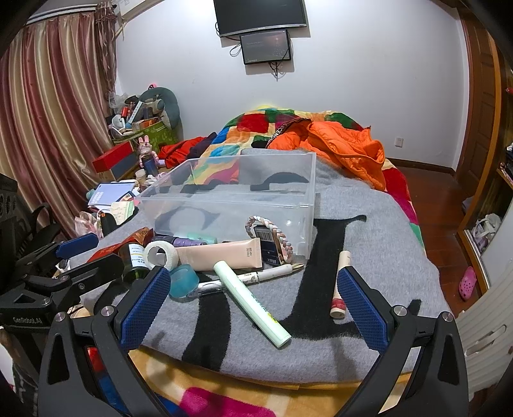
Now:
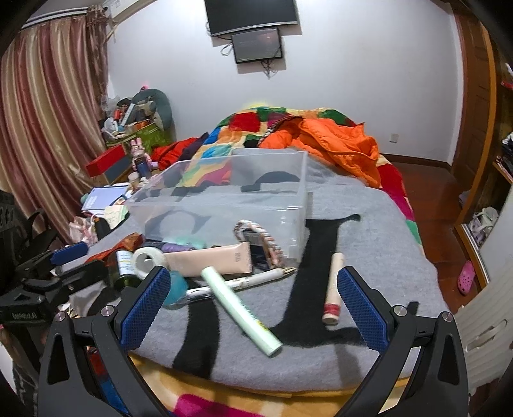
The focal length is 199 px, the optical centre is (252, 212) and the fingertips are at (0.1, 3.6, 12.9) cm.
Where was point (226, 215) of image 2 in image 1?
[235, 213]
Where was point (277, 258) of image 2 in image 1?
[287, 254]
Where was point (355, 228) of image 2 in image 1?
[361, 228]
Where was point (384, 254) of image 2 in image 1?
[388, 253]
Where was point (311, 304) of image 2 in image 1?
[319, 298]
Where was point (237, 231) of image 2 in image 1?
[249, 227]
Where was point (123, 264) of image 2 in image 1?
[135, 257]
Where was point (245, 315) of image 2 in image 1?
[256, 307]
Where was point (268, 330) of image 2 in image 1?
[278, 323]
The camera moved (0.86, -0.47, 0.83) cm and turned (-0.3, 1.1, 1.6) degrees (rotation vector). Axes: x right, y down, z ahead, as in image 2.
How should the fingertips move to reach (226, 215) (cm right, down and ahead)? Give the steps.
Match in image 1: (235, 213)
Lens distortion: small
With the camera's turn undone = (235, 213) rotated by (0.3, -1.1, -1.6) degrees = (231, 212)
Disparity in x = 231 - 226 = 5 px, too small to triangulate
Depth by eye ≈ 21.8 cm
Right of the camera = (x - centre x) * depth / focal length = (226 - 252) * 21.8 / 199 = -2.8 cm
Down from the camera = (y - centre y) * depth / focal length = (215 - 212) * 21.8 / 199 = 0.3 cm
From the fingertips = (right, down, depth) - fingertips = (-2.8, 0.3, 21.8) - (0.1, 3.6, 12.9) = (-2.9, -3.3, 8.9) cm
Between the fingers? no
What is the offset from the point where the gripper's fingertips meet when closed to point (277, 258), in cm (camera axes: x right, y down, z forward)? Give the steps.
Match in image 1: (287, 254)
Lens distortion: small
With the camera's turn undone = (287, 254) rotated by (0.3, -1.1, -1.6) degrees = (284, 252)
Disparity in x = 284 - 277 = 7 px, too small to triangulate
Depth by eye ≈ 20.6 cm
Right of the camera = (x - centre x) * depth / focal length = (277 - 252) * 20.6 / 199 = 2.6 cm
Down from the camera = (y - centre y) * depth / focal length = (258 - 212) * 20.6 / 199 = 4.8 cm
From the fingertips = (right, down, depth) - fingertips = (2.6, 4.8, 20.6) - (0.1, 3.6, 12.9) = (2.5, 1.2, 7.7) cm
Between the fingers? no
